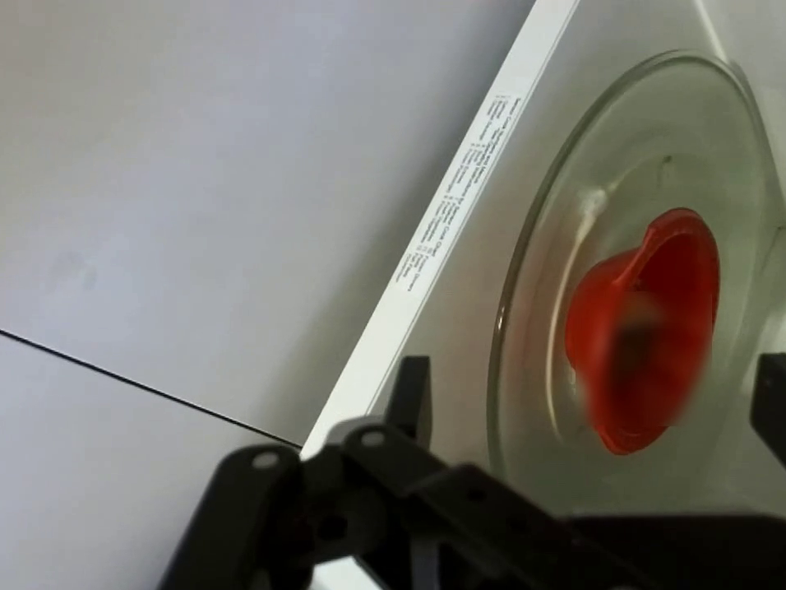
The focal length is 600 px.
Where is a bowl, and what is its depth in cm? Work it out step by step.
Location: (598, 299)
Endpoints: (614, 453), (661, 214)
Size in the image = √((661 − 614)² + (453 − 214)²) = 244 px
Physical size ≈ 13.8 cm
Distance from the camera = focal length × physical size / size in the image = 600 × 13.8 / 244 = 33.9 cm
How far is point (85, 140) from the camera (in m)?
0.237
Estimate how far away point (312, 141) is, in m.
0.305
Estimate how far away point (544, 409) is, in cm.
37.7
